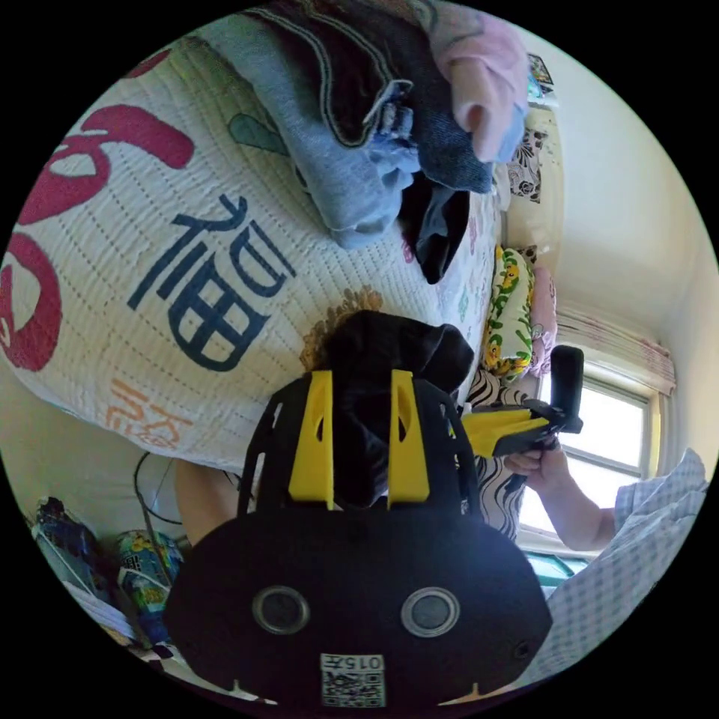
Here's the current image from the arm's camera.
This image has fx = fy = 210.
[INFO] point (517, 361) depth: 1.133 metres
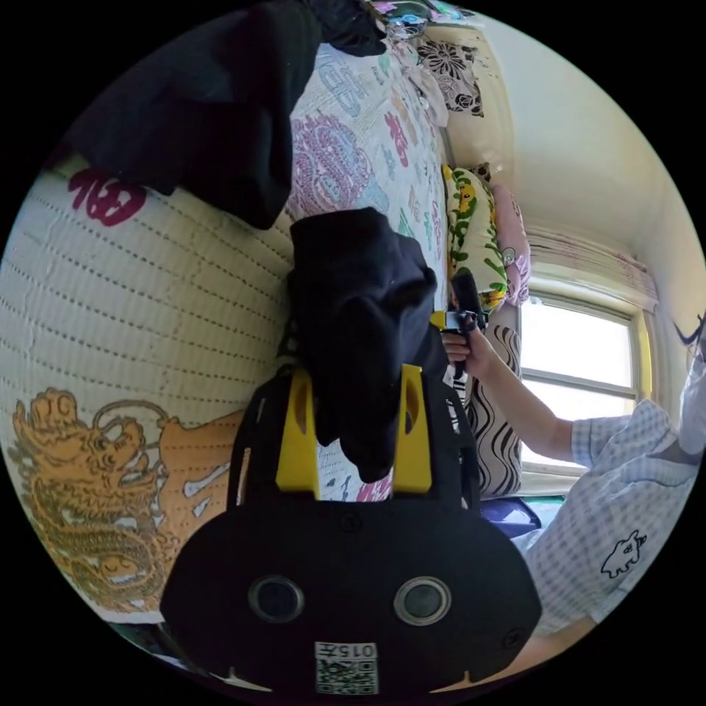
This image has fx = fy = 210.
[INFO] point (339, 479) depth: 0.244 metres
